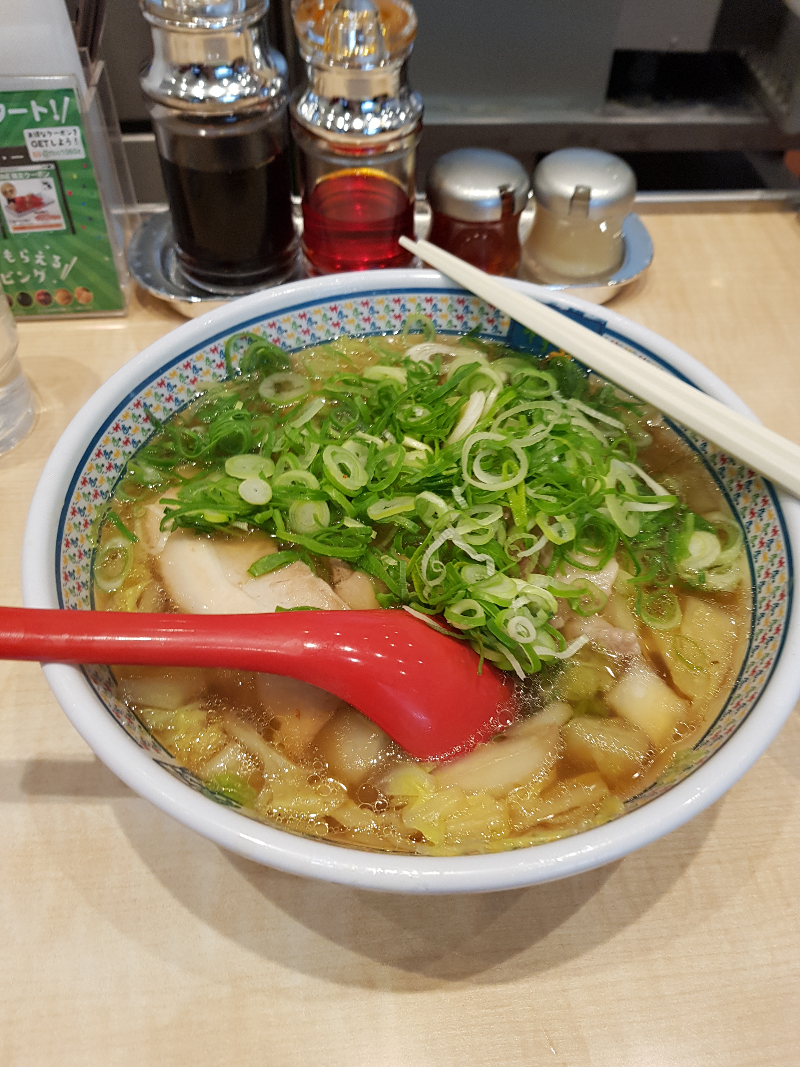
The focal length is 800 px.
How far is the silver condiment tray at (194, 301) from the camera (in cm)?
42.1
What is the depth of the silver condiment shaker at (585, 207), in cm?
40.8
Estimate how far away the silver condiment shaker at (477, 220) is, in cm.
40.6
